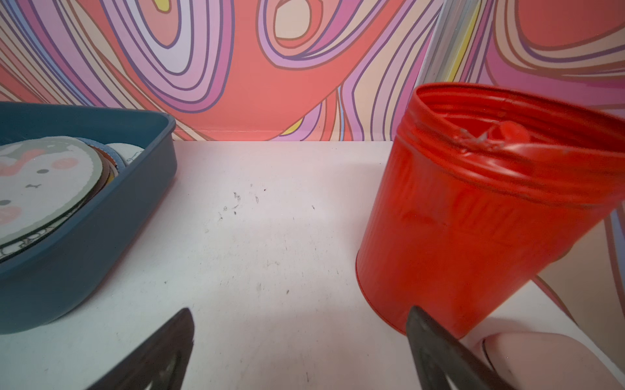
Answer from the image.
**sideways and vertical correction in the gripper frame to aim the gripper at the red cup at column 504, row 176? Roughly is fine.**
Shift 9 cm to the right and 5 cm up.

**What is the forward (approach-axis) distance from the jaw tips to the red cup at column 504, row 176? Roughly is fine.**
3 cm or so.

